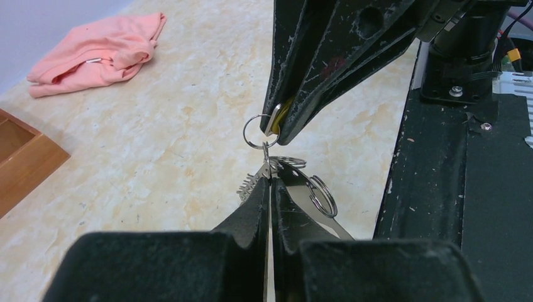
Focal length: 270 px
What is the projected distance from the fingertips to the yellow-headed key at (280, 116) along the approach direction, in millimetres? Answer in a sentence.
Along the tool axis, the yellow-headed key at (280, 116) sits beyond the tool tip by 12 millimetres.
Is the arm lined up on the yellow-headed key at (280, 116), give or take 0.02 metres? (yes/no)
No.
